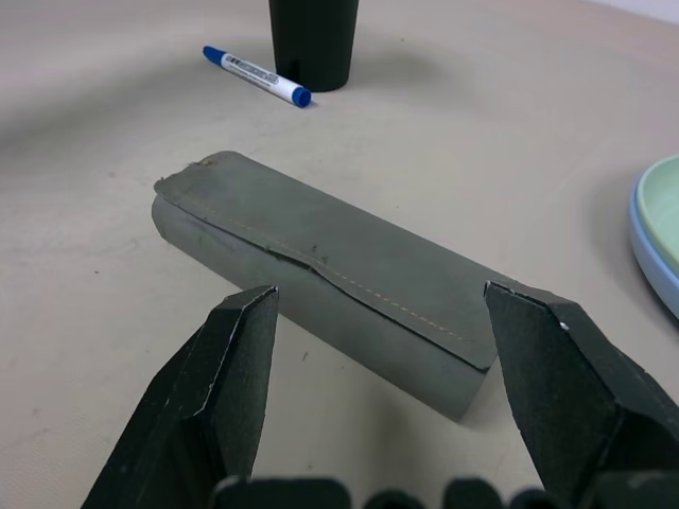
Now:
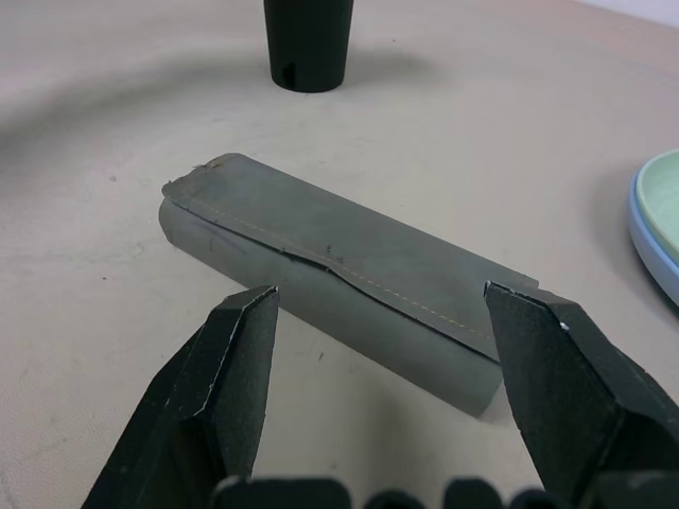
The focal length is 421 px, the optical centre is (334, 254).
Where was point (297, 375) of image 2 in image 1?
[281, 375]
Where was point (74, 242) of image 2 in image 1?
[70, 236]
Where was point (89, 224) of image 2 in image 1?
[86, 218]
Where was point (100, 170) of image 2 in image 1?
[100, 165]
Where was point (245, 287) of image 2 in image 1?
[237, 286]
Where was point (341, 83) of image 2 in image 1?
[345, 83]
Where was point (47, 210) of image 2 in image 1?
[46, 204]
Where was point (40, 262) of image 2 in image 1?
[36, 255]
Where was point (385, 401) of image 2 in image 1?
[368, 404]
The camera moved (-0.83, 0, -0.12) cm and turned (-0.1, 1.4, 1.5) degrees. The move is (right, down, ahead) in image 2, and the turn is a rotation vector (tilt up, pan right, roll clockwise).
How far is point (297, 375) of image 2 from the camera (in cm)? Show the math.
In image 1: (281, 375)
Lens distortion: small
Corrected for the turn = (281, 375) rotated by (0.1, -1.4, -1.5) degrees = (274, 376)
Parallax in x = 274 - 297 = -23 px
Pixels from centre = 274 - 334 = -60 px
Depth = (focal length × move right - pixels from centre × move ahead) / parallax = (421 × (-0.83) - (-60) × (-0.12)) / (-23) = (-349.43 - 7.2) / (-23) = -356.63 / (-23) = 15.5 cm
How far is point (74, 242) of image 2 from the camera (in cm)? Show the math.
In image 1: (70, 236)
Lens distortion: small
Corrected for the turn = (70, 236) rotated by (0.1, -1.4, -1.5) degrees = (55, 242)
Parallax in x = 55 - 74 = -19 px
Pixels from centre = 55 - 334 = -279 px
Depth = (focal length × move right - pixels from centre × move ahead) / parallax = (421 × (-0.83) - (-279) × (-0.12)) / (-19) = (-349.43 - 33.48) / (-19) = -382.91 / (-19) = 20.2 cm
